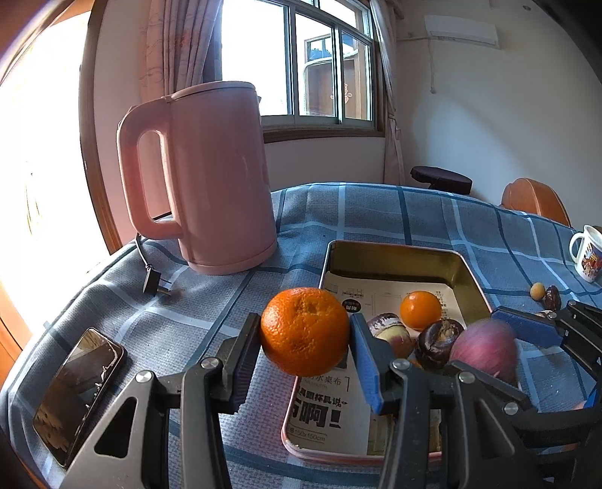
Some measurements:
the surface at [118, 165] distance from lens ... 61.4 cm
true distance the pink kettle at [211, 181] to the surface at [427, 280] ... 26.9 cm
the surface at [242, 282] depth ... 26.4 cm
estimated depth of the pale-capped fruit at [388, 329] ... 15.7 cm
the dark brown fruit at [438, 344] distance to camera ... 14.8 cm
the pink kettle at [211, 181] depth ... 22.9 cm
